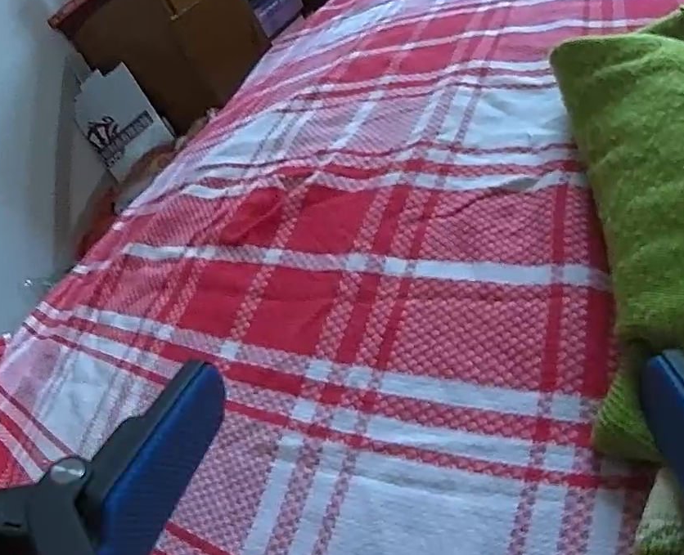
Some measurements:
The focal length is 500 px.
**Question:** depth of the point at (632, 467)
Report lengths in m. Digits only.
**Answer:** 0.095

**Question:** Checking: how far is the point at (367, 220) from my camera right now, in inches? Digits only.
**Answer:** 7.3

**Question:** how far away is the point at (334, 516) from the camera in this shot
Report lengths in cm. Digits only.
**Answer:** 12.1

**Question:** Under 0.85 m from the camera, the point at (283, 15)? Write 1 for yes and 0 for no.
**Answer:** 0

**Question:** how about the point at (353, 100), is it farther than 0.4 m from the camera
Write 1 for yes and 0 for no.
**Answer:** 0

